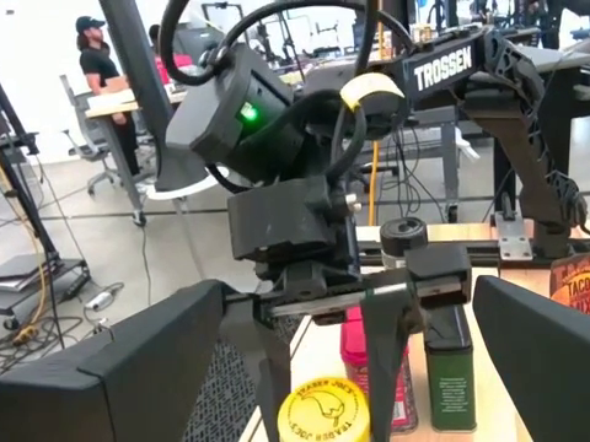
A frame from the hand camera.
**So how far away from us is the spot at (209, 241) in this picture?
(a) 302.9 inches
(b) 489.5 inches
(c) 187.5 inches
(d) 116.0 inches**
d

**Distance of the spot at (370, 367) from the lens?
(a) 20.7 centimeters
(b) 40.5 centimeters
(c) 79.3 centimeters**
a

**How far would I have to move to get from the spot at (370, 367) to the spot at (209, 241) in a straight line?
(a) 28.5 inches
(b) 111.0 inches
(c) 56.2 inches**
b

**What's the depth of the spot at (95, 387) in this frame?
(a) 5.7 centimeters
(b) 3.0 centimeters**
a

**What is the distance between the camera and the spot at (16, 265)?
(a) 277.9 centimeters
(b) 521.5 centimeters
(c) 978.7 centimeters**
a

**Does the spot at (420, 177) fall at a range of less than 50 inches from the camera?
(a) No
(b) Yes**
a

